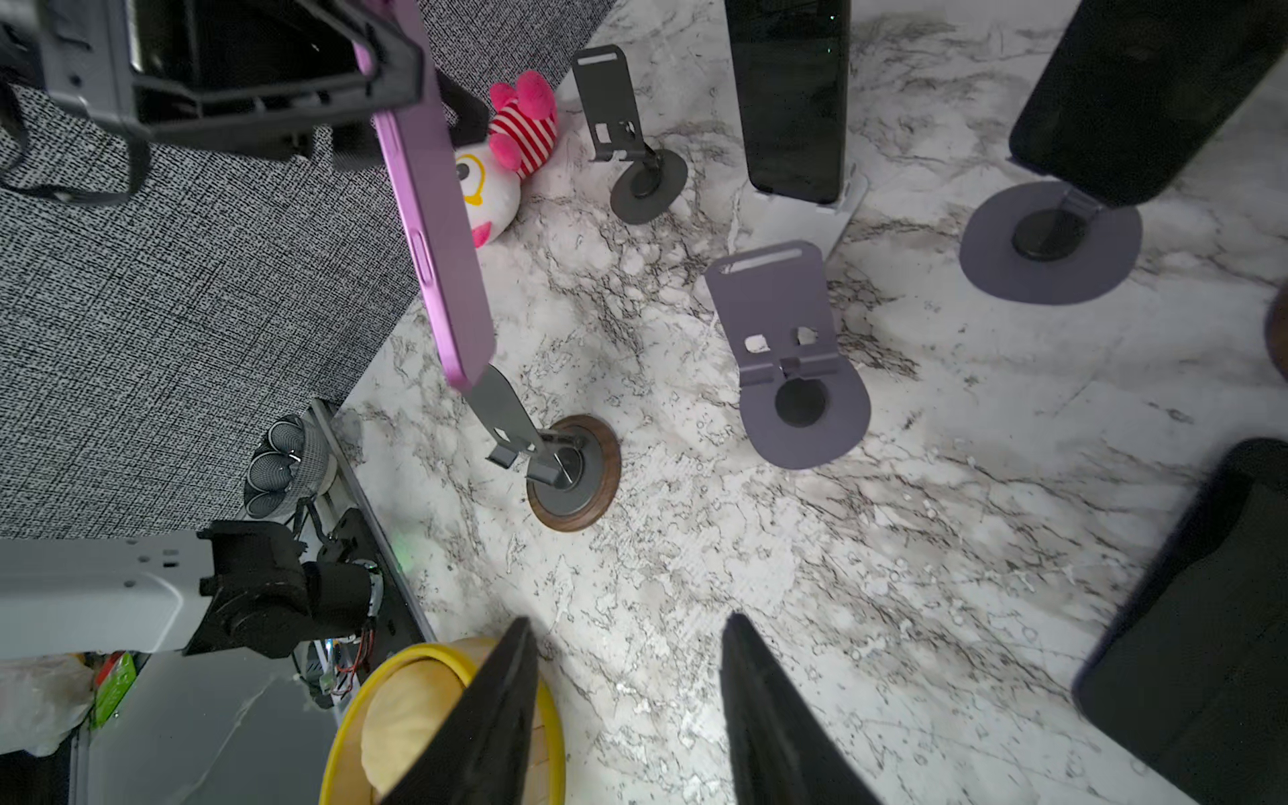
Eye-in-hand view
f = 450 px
[request] With x increasing rightward, is the step dx from the image centre to the purple phone positive?
[reply] no
[request] Suppose the picture is shown in a mirror. Does the purple phone then appear on the right?
[reply] yes
